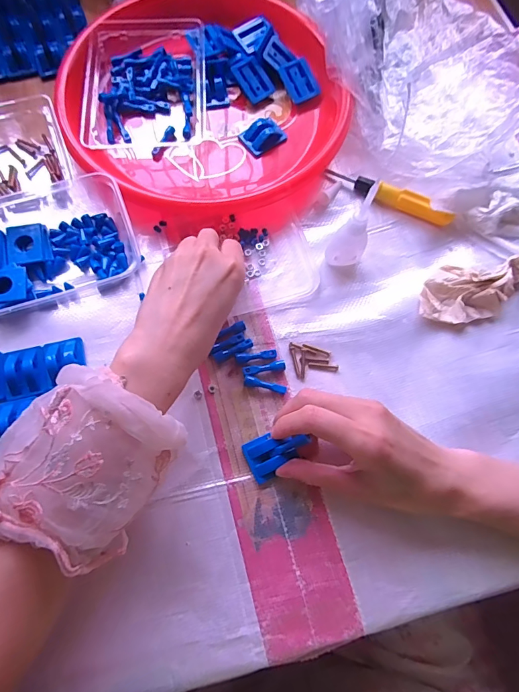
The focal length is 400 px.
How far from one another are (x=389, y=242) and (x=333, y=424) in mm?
227

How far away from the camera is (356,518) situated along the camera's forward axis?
0.32m

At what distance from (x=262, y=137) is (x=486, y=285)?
0.874 ft

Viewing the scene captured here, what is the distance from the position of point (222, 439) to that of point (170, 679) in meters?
0.17

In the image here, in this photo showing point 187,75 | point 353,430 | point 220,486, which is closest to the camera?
point 353,430

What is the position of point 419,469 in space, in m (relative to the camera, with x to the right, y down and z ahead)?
(0.109, 0.086, 0.280)

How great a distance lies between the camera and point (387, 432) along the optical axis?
0.27 meters

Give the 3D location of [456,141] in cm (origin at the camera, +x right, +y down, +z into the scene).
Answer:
(18.9, -19.7, 40.4)

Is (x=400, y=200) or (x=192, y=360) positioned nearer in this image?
(x=192, y=360)

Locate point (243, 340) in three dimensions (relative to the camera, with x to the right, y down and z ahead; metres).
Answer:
(-0.016, -0.004, 0.360)

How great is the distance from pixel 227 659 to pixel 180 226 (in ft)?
1.22

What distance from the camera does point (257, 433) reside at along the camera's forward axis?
1.111 feet

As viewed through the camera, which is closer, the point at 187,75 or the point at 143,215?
the point at 143,215

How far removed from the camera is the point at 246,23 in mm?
473

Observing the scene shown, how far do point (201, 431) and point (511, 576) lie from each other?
0.27 meters

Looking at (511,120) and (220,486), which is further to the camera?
(511,120)

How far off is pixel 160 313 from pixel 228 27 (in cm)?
41.4

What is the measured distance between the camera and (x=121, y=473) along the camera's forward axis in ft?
0.77

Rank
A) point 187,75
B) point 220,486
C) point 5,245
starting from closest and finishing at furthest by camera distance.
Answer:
point 220,486
point 5,245
point 187,75

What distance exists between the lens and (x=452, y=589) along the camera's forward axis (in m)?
0.31

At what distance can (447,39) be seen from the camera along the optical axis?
0.44 m

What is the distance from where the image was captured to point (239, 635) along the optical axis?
0.29m

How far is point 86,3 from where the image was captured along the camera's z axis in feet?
1.66
